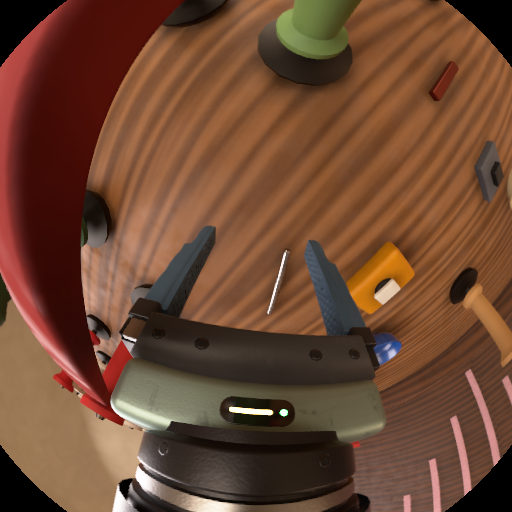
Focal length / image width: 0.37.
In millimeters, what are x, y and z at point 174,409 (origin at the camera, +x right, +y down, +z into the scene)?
(-20, 38, 34)

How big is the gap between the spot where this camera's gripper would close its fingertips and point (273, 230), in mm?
90

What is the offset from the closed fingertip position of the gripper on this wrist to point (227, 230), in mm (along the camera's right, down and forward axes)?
(-43, -22, 89)

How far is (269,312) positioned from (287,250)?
0.122m

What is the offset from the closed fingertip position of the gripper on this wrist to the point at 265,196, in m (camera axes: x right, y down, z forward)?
(0.007, -0.061, 0.062)

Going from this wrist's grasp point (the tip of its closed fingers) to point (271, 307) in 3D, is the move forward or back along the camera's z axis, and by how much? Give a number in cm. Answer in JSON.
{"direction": "forward", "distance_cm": 14.3}

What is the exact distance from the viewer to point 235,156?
206mm

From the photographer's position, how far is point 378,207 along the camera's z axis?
8.77 inches

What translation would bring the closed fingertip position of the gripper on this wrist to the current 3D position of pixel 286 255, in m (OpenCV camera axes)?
(0.037, 0.012, 0.091)

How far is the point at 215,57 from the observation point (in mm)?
137

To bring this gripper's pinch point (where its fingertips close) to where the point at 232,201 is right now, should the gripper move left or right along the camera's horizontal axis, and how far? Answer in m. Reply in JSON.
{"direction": "left", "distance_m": 0.034}

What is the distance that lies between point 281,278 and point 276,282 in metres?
0.011

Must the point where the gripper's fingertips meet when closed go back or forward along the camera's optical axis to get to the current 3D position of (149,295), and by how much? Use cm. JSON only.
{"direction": "back", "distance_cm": 8.7}

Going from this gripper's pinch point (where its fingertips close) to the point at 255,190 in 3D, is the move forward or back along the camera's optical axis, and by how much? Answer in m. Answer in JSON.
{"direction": "forward", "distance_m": 0.059}

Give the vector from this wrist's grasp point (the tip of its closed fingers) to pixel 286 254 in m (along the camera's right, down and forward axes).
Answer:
(0.037, 0.011, 0.090)

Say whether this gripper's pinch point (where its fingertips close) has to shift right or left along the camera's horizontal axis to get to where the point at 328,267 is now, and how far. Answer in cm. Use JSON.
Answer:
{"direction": "right", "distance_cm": 4.5}

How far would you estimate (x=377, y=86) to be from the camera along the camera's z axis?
13.7 cm

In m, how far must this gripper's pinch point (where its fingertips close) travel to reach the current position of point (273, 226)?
0.088

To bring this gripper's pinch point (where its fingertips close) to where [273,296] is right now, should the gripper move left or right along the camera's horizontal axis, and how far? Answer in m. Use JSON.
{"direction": "right", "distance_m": 0.023}
